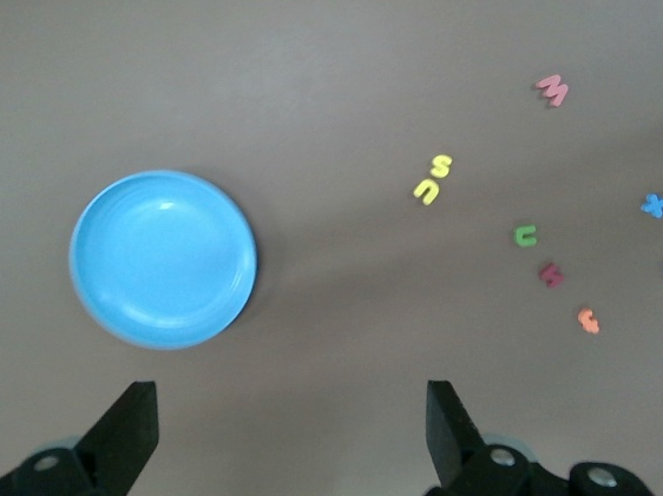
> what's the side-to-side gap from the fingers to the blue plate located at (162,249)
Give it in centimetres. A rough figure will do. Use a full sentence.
For the fingers to line up with the blue plate located at (162,249), the hand should shift 17 centimetres to the left.
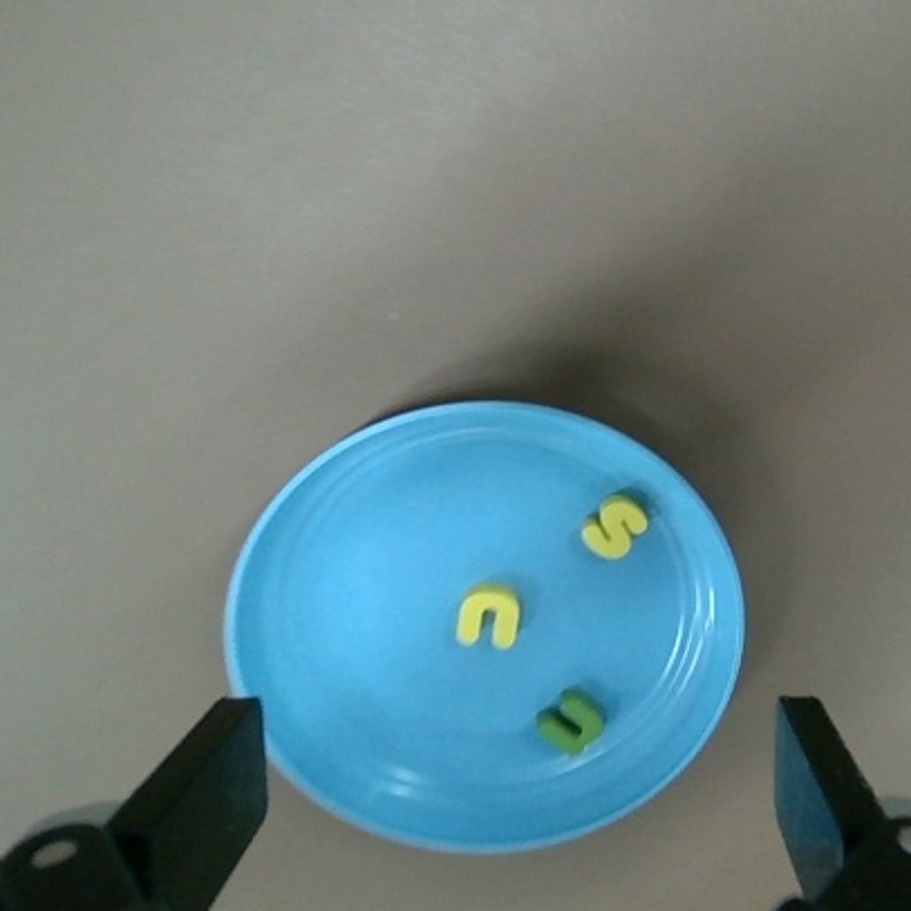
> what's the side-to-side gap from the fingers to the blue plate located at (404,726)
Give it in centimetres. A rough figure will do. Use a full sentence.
For the fingers to line up with the blue plate located at (404,726), the hand should shift 6 centimetres to the left.
